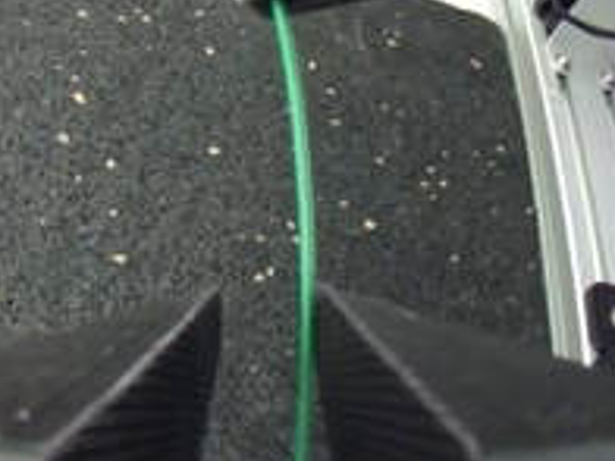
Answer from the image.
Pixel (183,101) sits 355 mm from the camera.
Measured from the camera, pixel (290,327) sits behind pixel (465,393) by 261 mm.
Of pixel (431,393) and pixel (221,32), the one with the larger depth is pixel (221,32).
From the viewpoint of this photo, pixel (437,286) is 355 mm away.
